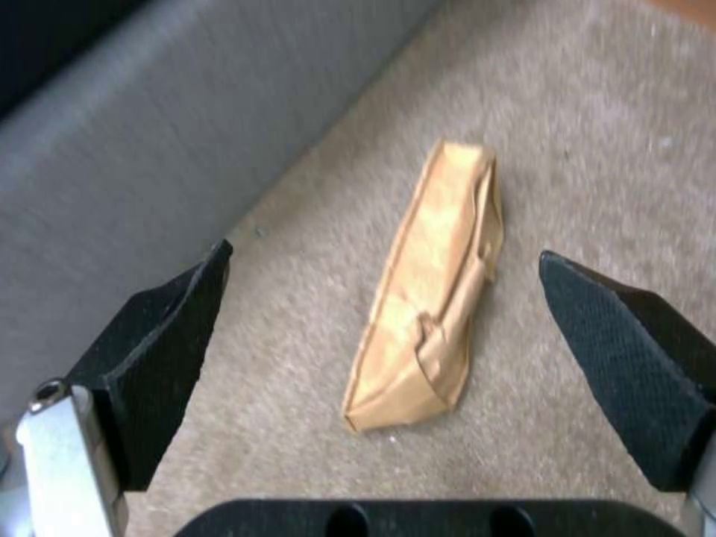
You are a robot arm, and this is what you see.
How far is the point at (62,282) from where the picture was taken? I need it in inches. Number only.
12.1

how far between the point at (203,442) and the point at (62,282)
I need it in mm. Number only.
161

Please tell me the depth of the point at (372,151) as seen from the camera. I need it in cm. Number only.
42.4

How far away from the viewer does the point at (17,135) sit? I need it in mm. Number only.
252

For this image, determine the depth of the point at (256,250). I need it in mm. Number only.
417

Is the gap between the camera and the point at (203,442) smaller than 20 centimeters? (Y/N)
N

